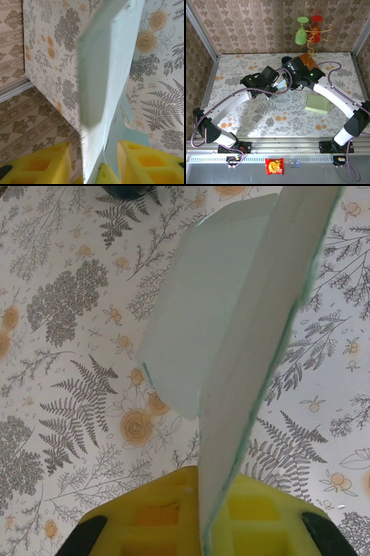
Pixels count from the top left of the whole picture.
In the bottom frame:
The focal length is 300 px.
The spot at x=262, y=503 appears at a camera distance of 6.9cm.
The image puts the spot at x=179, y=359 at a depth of 28.5cm.
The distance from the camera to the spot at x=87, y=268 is 37.6cm.
